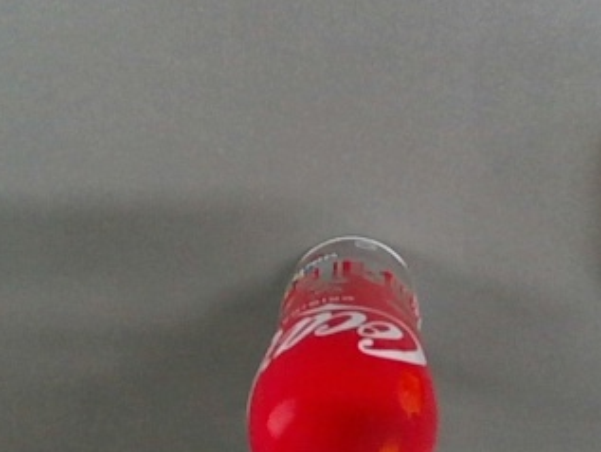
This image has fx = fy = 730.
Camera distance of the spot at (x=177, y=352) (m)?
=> Approx. 0.309 m
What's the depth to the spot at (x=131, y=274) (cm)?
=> Approx. 30.2 cm
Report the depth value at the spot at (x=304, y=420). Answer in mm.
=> Approx. 162 mm
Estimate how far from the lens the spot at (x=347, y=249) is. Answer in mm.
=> Approx. 280 mm
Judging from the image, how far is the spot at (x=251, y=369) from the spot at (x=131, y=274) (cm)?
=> Approx. 6.3 cm
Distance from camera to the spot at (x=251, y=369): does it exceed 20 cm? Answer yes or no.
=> Yes
